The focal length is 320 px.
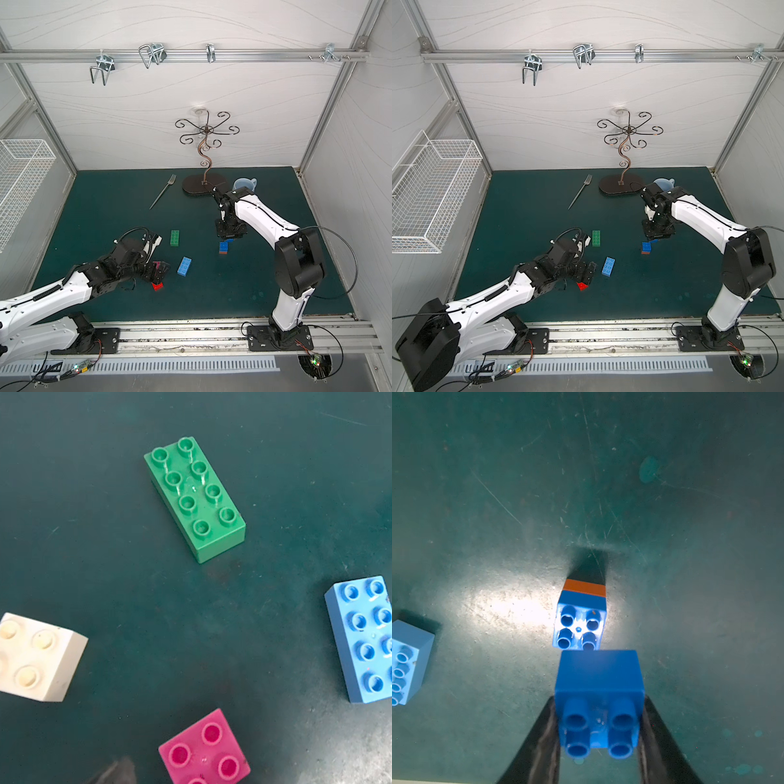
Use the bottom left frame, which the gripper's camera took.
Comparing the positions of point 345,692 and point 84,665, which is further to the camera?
point 84,665

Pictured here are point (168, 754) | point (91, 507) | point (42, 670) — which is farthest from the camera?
point (91, 507)

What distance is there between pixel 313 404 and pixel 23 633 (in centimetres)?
22.3

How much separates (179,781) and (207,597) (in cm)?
8.9

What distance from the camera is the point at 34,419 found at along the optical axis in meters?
0.24

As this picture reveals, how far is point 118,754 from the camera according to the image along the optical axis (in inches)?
6.72

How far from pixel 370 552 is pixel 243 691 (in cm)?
11.4

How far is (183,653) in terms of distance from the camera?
0.18 meters

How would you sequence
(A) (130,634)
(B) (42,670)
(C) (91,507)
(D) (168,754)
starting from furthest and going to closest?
(C) (91,507) > (A) (130,634) > (B) (42,670) > (D) (168,754)

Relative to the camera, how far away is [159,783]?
0.16 metres

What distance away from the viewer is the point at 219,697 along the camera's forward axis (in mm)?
173

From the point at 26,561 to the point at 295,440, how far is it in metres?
0.18

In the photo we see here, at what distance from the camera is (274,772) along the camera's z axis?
0.16 m

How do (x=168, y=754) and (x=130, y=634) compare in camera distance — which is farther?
(x=130, y=634)

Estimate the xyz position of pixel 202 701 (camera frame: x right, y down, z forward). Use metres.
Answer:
(0.004, 0.057, 0.173)

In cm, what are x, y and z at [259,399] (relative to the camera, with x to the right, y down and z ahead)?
(4.7, -12.5, 23.0)

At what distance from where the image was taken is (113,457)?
224 millimetres

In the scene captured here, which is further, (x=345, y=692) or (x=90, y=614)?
(x=90, y=614)

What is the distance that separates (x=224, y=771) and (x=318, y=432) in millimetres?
209

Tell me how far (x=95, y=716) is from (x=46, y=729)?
0.85 inches

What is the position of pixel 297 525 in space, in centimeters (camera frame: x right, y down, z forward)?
(6.5, -3.7, 19.8)

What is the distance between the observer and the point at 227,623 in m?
0.18

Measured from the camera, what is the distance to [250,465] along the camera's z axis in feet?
0.70
